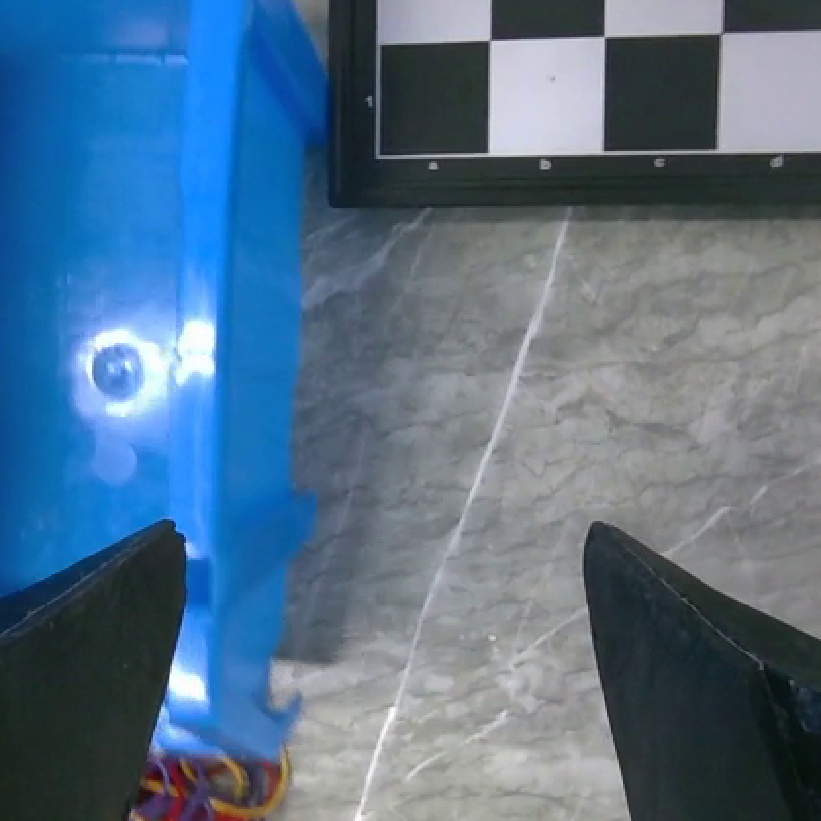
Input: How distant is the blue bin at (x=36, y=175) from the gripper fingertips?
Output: 21.5 cm.
